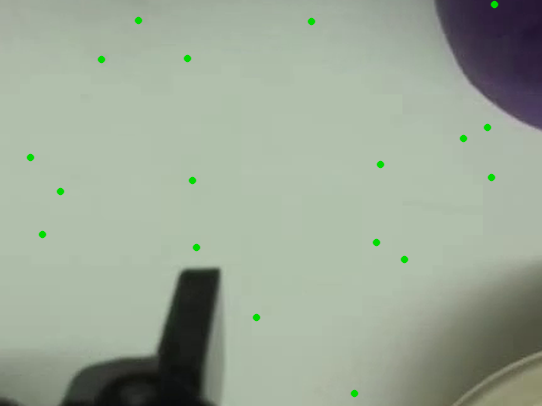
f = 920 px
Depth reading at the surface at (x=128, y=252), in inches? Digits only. 12.7
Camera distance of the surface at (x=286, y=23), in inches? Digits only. 11.2
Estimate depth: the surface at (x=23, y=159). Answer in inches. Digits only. 12.4
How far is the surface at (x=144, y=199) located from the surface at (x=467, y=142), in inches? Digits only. 4.3
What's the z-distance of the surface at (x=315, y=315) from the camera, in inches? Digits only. 12.7
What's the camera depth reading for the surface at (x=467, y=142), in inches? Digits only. 11.4
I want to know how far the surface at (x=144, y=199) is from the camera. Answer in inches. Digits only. 12.4
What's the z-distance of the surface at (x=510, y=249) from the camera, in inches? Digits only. 11.9
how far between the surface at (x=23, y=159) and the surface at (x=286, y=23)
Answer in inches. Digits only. 4.1
